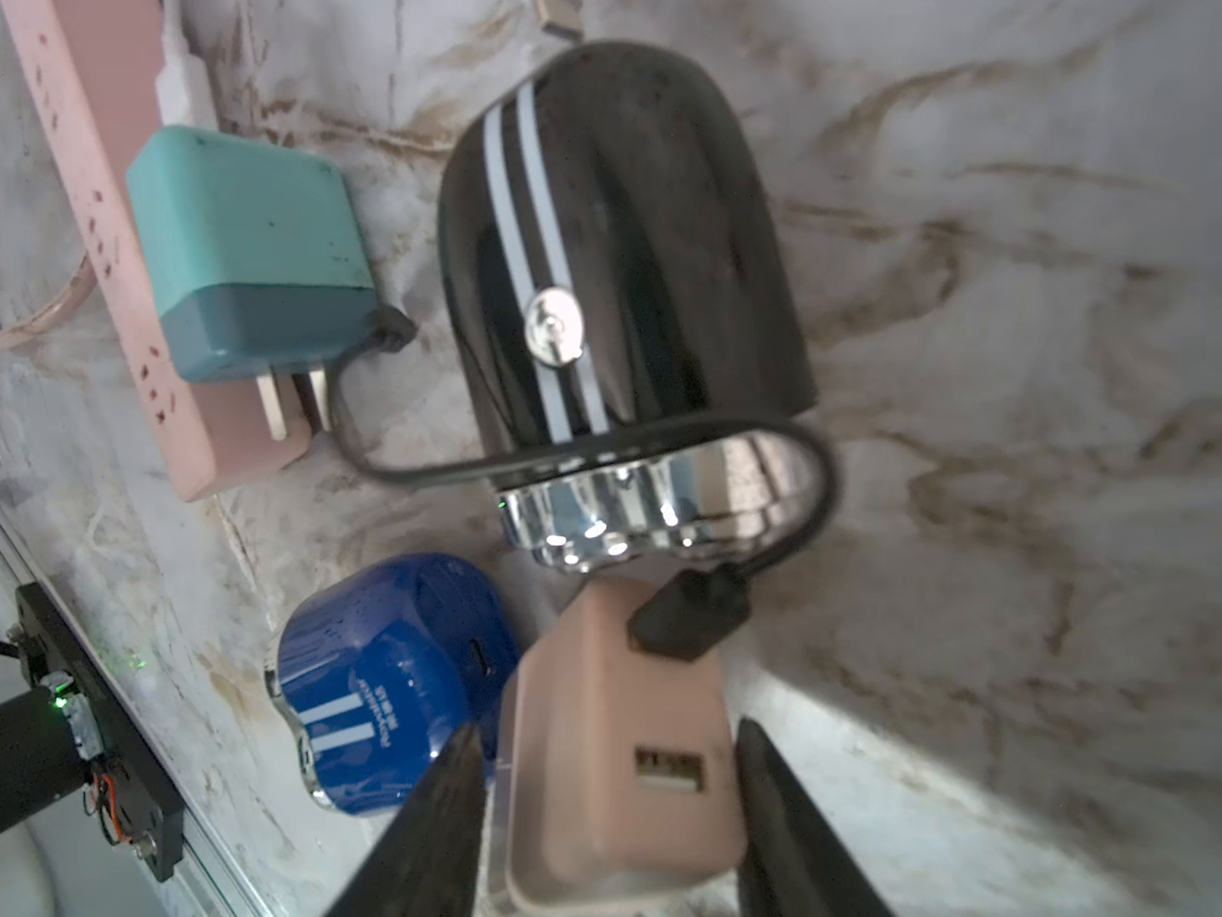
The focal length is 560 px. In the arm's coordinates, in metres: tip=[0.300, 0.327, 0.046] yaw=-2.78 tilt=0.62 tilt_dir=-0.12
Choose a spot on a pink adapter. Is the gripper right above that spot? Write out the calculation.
Pink adapter: pixel (618, 769)
Where the gripper would land: (610, 752)
Error right in the picture ≈ 0.012 m
Error up in the picture ≈ 0.014 m (measured in the arm's xy plane; from this camera angle, the point appears below the landing spot)
Picture right, in the arm's axes = (cos(yaw), sin(yaw)) = (cos(-2.78), sin(-2.78)) = (-0.935, -0.354)
Picture up, in the arm's axes = (-sin(yaw), cos(yaw)) = (0.354, -0.935)
Move = error right × picture right + error up × picture up = 0.012 × (-0.935, -0.354) + 0.014 × (0.354, -0.935) = (-0.006, -0.017) m
New position = tip + move = (0.300, 0.327) + (-0.006, -0.017) = (0.294, 0.310) m
Length of the move = √((-0.006)² + (-0.017)²) = 0.018 m
Lined up (within 0.02 m)? 0.018 < 0.02, so yes
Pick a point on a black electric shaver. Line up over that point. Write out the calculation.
Black electric shaver: pixel (623, 265)
Where the gripper would land: (610, 752)
Error right in the picture ≈ 0.006 m
Error up in the picture ≈ 0.073 m
Picture right, in the arm's axes = (cos(yaw), sin(yaw)) = (cos(-2.78), sin(-2.78)) = (-0.935, -0.354)
Picture up, in the arm's axes = (-sin(yaw), cos(yaw)) = (0.354, -0.935)
Move = error right × picture right + error up × picture up = 0.006 × (-0.935, -0.354) + 0.073 × (0.354, -0.935) = (0.020, -0.070) m
New position = tip + move = (0.300, 0.327) + (0.020, -0.070) = (0.320, 0.257) m
Length of the move = √(0.020² + (-0.070)²) = 0.073 m
Lined up already (within 0.02 m)? 0.073 ≥ 0.02, so no
